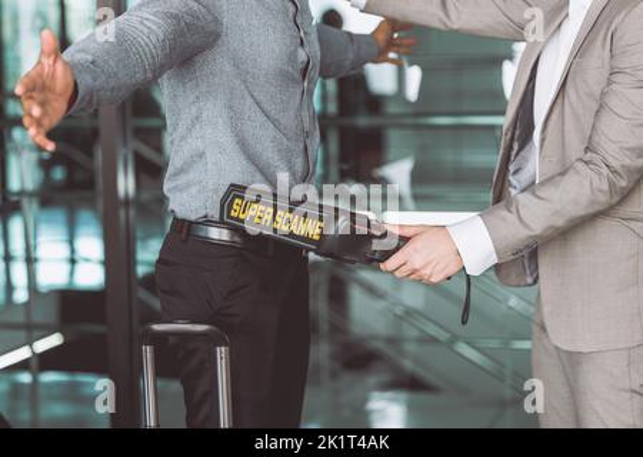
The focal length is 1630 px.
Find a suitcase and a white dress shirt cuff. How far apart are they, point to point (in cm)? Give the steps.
Suitcase: pixel (185, 333), depth ≈ 242.8 cm
White dress shirt cuff: pixel (473, 244), depth ≈ 258.8 cm
Offset in the image plane ≈ 46.4 cm
Depth offset = 258.8 - 242.8 = 16.0 cm
Straight-line distance = sqrt(offset in the image plane^2 + depth offset^2) = sqrt(46.4^2 + 16.0^2) = 49.1 cm
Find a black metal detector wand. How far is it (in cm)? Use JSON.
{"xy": [315, 227], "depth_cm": 240.8}
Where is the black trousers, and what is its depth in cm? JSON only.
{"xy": [247, 324], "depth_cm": 267.2}
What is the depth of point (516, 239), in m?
2.585
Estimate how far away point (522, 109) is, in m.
2.699
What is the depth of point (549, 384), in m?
2.740
